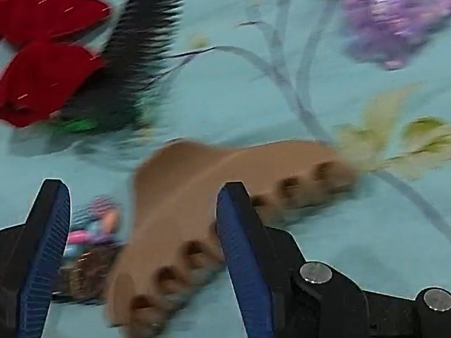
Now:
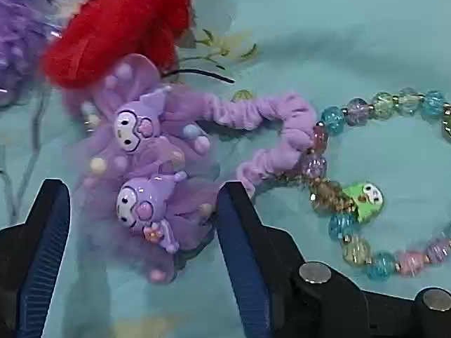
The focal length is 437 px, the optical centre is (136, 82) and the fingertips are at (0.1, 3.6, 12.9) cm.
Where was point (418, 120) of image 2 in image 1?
out of view
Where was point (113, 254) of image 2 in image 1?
[365, 48]
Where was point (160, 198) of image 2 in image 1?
[401, 3]
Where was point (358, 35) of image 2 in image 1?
out of view
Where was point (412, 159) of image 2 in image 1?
out of view
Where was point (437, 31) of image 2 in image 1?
out of view
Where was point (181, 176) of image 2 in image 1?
out of view
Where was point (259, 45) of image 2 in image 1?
out of view
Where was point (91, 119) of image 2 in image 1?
out of view
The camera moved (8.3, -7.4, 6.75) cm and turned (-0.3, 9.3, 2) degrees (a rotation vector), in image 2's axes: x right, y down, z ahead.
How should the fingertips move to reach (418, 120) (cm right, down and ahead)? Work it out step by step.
Match in image 1: out of view, so can't triangulate
Estimated depth ≈ 11.9 cm
Right of the camera ≈ 9.1 cm
Down from the camera ≈ 1.2 cm
From the fingertips = (right, down, depth) - fingertips = (9.1, 1.2, 11.9) - (0.1, 3.6, 12.9) = (9.0, -2.4, -1.0) cm
Between the fingers? no
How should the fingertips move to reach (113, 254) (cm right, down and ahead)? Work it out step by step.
Match in image 1: (365, 48)
Lens distortion: large, but it mostly cancels out here
With the camera's turn undone = (365, 48) rotated by (0.3, -9.3, -2) degrees = (280, 42)
Disparity in y = 42 - 254 = -212 px
Pixels from centre = 42 - 82 = -40 px
Depth = (focal length × move down - pixels from centre × move ahead) / disparity = (437 × (-7.4) - (-40) × 6.75) / (-212) = (-3233.8 - (-270)) / (-212) = -2963.8 / (-212) = 14.0 cm
Right of the camera ≈ -0.8 cm
Down from the camera ≈ 5.9 cm
From the fingertips = (right, down, depth) - fingertips = (-0.8, 5.9, 14.0) - (0.1, 3.6, 12.9) = (-0.9, 2.3, 1.1) cm
Between the fingers? no
